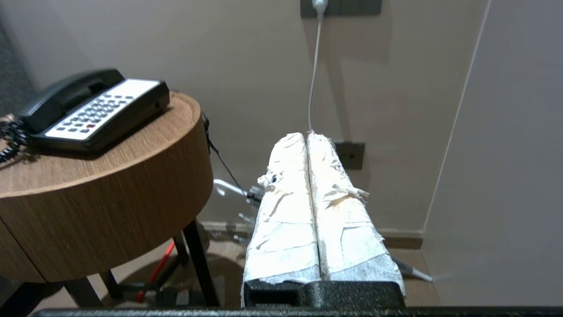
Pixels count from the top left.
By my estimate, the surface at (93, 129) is forty-two centimetres from the camera.
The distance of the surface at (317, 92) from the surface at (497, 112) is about thirty-eight centimetres.
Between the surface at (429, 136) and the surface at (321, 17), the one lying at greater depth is the surface at (429, 136).
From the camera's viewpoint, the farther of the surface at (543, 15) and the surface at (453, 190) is the surface at (453, 190).
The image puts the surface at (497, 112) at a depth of fifty-seven centimetres.
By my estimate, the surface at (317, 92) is seventy-three centimetres from the camera.
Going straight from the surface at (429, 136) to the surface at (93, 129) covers seventy-five centimetres.
